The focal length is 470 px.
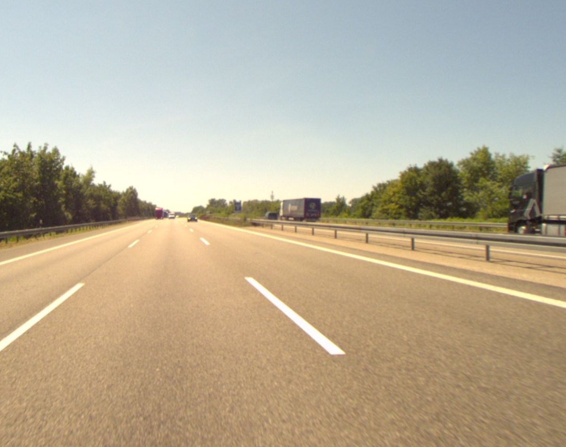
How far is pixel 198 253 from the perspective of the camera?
1808cm

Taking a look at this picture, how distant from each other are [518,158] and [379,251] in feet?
148

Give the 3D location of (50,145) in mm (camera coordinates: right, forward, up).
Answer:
(-24085, 44405, 8105)

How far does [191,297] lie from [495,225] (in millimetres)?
42727

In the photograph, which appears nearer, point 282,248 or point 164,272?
point 164,272

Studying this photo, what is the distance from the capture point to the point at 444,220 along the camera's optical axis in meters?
51.3

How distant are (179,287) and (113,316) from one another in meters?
2.95

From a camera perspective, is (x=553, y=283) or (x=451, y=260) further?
(x=451, y=260)

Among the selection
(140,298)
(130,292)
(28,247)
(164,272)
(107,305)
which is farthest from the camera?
(28,247)

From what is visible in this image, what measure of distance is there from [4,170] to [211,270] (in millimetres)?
30256

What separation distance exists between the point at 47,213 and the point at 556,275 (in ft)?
150

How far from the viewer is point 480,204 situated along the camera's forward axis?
198ft

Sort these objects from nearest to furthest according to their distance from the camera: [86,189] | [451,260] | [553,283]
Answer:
[553,283] → [451,260] → [86,189]

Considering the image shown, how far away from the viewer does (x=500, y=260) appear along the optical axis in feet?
50.1

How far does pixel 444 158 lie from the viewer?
63.7 metres

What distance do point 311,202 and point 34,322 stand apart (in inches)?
2646

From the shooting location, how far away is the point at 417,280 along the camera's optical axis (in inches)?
441

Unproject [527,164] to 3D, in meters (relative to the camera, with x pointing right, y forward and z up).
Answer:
(24.37, 57.52, 6.27)

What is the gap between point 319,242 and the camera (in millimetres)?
22819

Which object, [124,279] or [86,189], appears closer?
[124,279]

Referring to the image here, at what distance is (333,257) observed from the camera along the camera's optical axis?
1611 cm

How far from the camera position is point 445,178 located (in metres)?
61.7

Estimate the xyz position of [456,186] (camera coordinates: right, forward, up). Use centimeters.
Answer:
(1876, 6086, 424)
